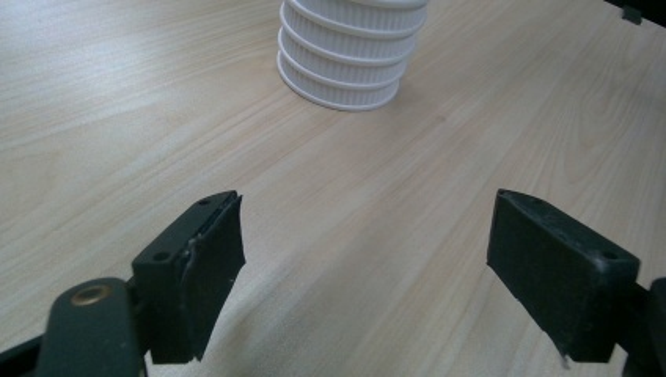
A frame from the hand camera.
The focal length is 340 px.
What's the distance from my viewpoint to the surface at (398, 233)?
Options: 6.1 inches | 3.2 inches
6.1 inches
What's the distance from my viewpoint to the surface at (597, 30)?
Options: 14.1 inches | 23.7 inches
14.1 inches
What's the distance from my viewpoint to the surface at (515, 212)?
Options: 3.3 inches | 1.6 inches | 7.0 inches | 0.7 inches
3.3 inches
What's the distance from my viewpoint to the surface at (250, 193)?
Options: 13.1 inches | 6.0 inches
6.0 inches
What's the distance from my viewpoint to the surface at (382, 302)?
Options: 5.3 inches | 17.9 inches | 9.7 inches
5.3 inches
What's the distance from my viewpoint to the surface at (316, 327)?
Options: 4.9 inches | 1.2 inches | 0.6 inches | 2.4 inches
4.9 inches
